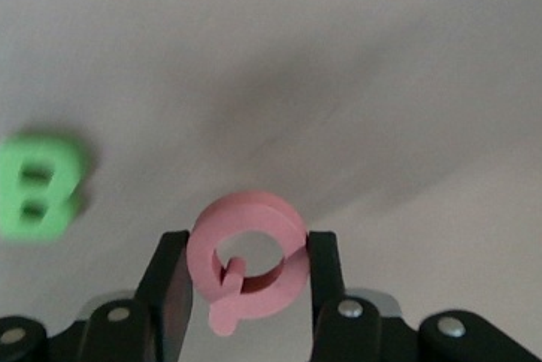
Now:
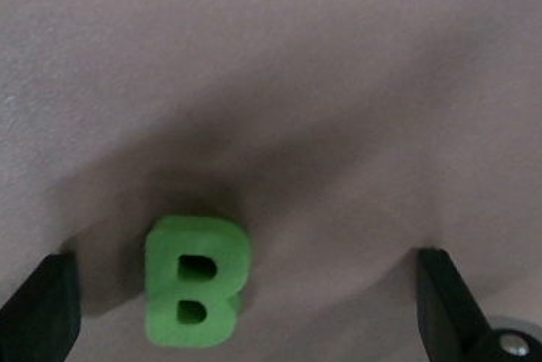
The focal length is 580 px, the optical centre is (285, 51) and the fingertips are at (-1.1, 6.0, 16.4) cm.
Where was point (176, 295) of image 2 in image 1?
[19, 198]
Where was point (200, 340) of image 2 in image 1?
[41, 233]
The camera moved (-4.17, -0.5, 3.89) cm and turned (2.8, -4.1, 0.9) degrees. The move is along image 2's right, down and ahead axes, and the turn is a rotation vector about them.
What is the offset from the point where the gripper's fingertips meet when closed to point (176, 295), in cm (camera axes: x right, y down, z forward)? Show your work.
Same point in image 1: (19, 198)
Lens distortion: small
Without the rotation = (19, 198) rotated by (-2.8, 4.1, -0.9) degrees = (67, 228)
Shift in x = 67 - 176 = -109 px
Pixels from centre = 67 - 285 = -218 px
Depth = (focal length · move right - pixels from centre · move ahead) / shift = (580 · (-4.17) - (-218) · 3.89) / (-109) = (-2418.6 - (-848.02)) / (-109) = -1570.58 / (-109) = 14.4 cm
Right of the camera = (x - centre x) · depth / focal length = (176 - 285) · 14.4 / 580 = -2.7 cm
Down from the camera = (y - centre y) · depth / focal length = (295 - 51) · 14.4 / 580 = 6.1 cm
From the fingertips = (right, down, depth) - fingertips = (-2.7, 6.1, 14.4) - (-1.1, 6.0, 16.4) = (-1.6, 0.1, -2.0) cm
Between the fingers? yes
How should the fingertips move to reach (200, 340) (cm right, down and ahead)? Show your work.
Same point in image 1: (41, 233)
Lens distortion: small
Without the rotation = (41, 233) rotated by (-2.8, 4.1, -0.9) degrees = (88, 263)
Shift in x = 88 - 200 = -112 px
Pixels from centre = 88 - 285 = -197 px
Depth = (focal length · move right - pixels from centre · move ahead) / shift = (580 · (-4.17) - (-197) · 3.89) / (-112) = (-2418.6 - (-766.33)) / (-112) = -1652.27 / (-112) = 14.8 cm
Right of the camera = (x - centre x) · depth / focal length = (200 - 285) · 14.8 / 580 = -2.2 cm
Down from the camera = (y - centre y) · depth / focal length = (340 - 51) · 14.8 / 580 = 7.4 cm
From the fingertips = (right, down, depth) - fingertips = (-2.2, 7.4, 14.8) - (-1.1, 6.0, 16.4) = (-1.1, 1.4, -1.6) cm
Between the fingers? maybe
